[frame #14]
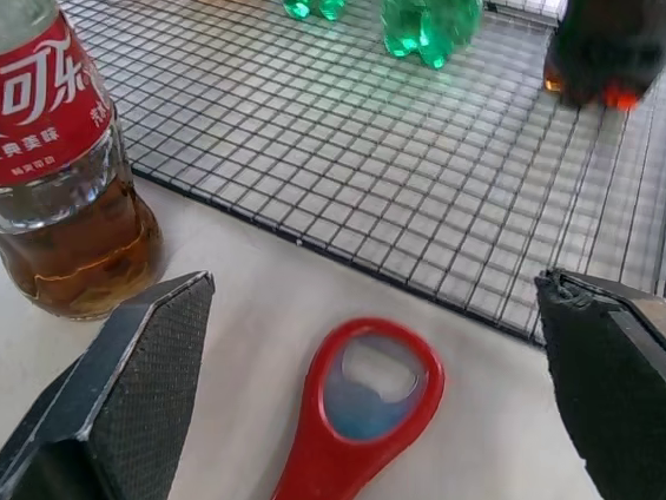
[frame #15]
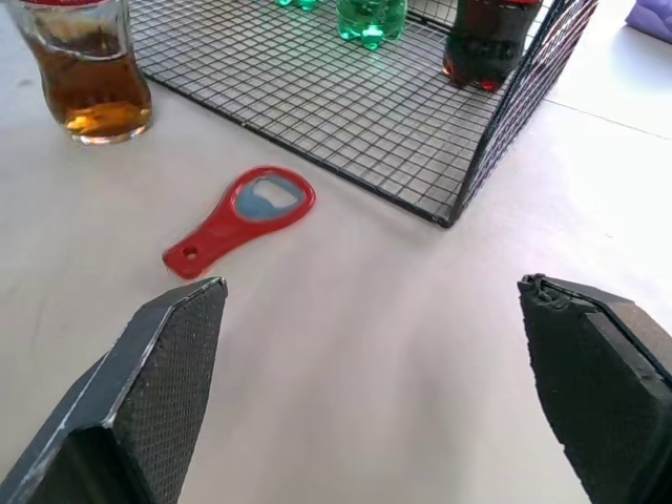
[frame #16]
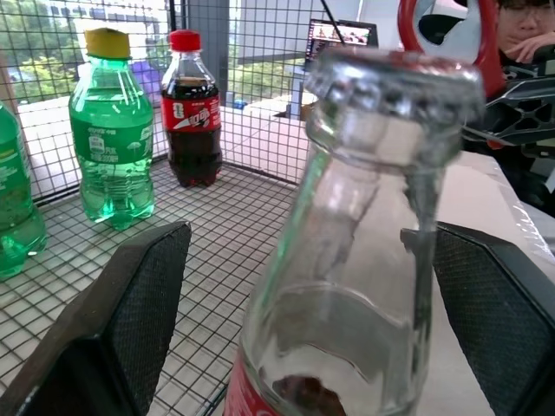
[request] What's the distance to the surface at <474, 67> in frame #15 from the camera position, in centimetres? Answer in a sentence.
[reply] Along the camera's viewing axis, the surface at <474, 67> in frame #15 is 32.5 cm out.
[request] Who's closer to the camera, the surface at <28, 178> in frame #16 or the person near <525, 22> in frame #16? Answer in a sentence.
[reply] Of the person near <525, 22> in frame #16 and the surface at <28, 178> in frame #16, the one nearer the lens is the surface at <28, 178> in frame #16.
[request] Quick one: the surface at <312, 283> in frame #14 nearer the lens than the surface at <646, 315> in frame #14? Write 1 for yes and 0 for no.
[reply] 0
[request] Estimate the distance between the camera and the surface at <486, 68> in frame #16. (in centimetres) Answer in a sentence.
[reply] The camera sees the surface at <486, 68> in frame #16 at a depth of 13.9 cm.
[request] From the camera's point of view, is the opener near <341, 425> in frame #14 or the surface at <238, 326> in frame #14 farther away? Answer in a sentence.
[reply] Between the surface at <238, 326> in frame #14 and the opener near <341, 425> in frame #14, the one lying at greater depth is the surface at <238, 326> in frame #14.
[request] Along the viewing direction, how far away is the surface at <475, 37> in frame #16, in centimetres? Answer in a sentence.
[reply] The camera is separated from the surface at <475, 37> in frame #16 by 13.5 cm.
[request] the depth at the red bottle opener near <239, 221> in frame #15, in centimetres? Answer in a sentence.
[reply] Seen from the camera, the red bottle opener near <239, 221> in frame #15 lies at a depth of 21.0 cm.
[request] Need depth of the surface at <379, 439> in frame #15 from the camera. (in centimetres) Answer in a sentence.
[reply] Judging by eye, the surface at <379, 439> in frame #15 is 14.6 cm from the camera.
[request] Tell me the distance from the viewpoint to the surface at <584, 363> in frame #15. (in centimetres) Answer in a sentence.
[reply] The camera sees the surface at <584, 363> in frame #15 at a depth of 7.3 cm.
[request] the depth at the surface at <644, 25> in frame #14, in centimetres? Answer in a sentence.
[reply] Seen from the camera, the surface at <644, 25> in frame #14 lies at a depth of 22.6 cm.
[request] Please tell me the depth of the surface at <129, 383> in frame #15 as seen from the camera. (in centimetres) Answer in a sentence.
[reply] The z-distance from the camera to the surface at <129, 383> in frame #15 is 6.0 cm.
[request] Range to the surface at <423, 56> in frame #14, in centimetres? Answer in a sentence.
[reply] The distance between the lens and the surface at <423, 56> in frame #14 is 29.2 cm.
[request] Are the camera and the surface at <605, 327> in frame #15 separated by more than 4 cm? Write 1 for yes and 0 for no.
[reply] 1
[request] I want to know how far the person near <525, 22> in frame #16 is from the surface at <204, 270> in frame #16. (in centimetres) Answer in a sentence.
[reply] In the real scene, the person near <525, 22> in frame #16 and the surface at <204, 270> in frame #16 are separated by 106.1 cm, point to point.
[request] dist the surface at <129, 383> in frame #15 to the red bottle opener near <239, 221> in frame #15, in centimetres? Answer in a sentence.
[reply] Between the surface at <129, 383> in frame #15 and the red bottle opener near <239, 221> in frame #15, the distance is 15.5 cm.
